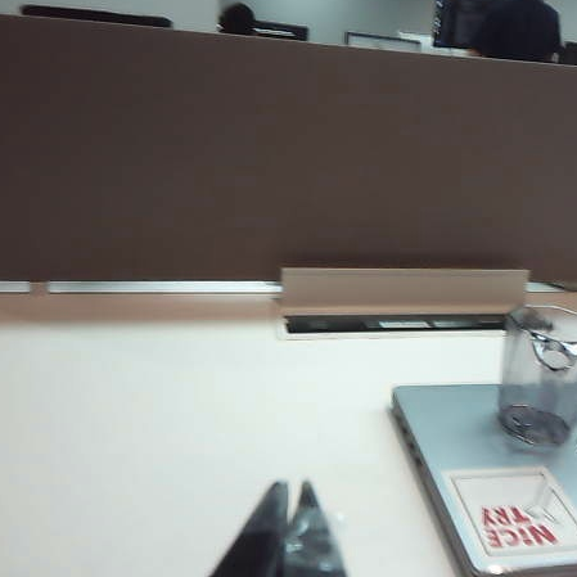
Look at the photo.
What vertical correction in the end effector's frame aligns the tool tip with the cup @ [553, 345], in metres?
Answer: The gripper should go 0.198 m down.
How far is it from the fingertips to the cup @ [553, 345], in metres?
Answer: The cup @ [553, 345] is 0.408 m away.
